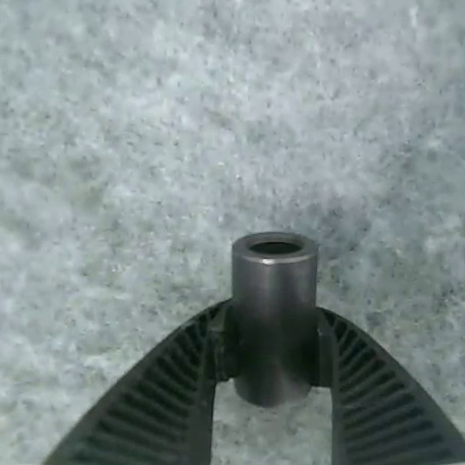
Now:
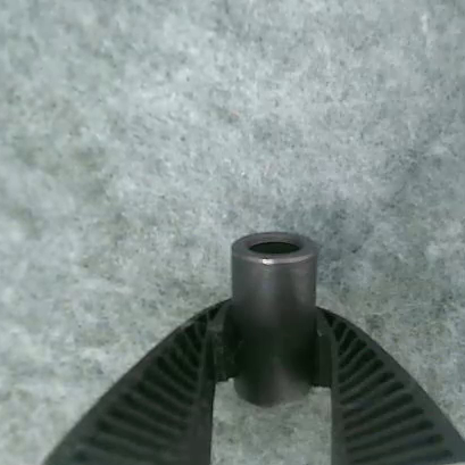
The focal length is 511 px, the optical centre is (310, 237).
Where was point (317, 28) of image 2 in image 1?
[306, 28]
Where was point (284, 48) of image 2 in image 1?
[274, 49]
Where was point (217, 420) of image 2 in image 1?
[221, 422]
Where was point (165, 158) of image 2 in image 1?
[159, 164]
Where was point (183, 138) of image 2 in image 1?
[177, 143]
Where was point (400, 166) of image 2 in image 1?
[395, 161]
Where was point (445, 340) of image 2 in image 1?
[447, 334]
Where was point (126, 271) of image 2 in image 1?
[125, 277]
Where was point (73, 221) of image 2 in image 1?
[70, 230]
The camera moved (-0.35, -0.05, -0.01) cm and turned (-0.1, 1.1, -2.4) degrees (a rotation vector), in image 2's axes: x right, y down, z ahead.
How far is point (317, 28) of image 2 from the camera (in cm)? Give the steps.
Match in image 1: (306, 28)
Lens distortion: small
Corrected for the turn = (306, 28) rotated by (0.1, -1.1, 2.4) degrees = (305, 27)
Disparity in x = 305 − 317 = -12 px
Pixels from centre = 305 − 310 = -5 px
Depth = (focal length × move right − pixels from centre × move ahead) ÷ disparity = (511 × (-0.35) − (-5) × (-0.01)) ÷ (-12) = (-178.85 − 0.05) ÷ (-12) = -178.9 ÷ (-12) = 14.9 cm
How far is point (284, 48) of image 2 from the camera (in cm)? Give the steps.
Match in image 1: (274, 49)
Lens distortion: small
Corrected for the turn = (274, 49) rotated by (0.1, -1.1, 2.4) degrees = (272, 46)
Disparity in x = 272 − 284 = -12 px
Pixels from centre = 272 − 310 = -38 px
Depth = (focal length × move right − pixels from centre × move ahead) ÷ disparity = (511 × (-0.35) − (-38) × (-0.01)) ÷ (-12) = (-178.85 − 0.38) ÷ (-12) = -179.23 ÷ (-12) = 14.9 cm
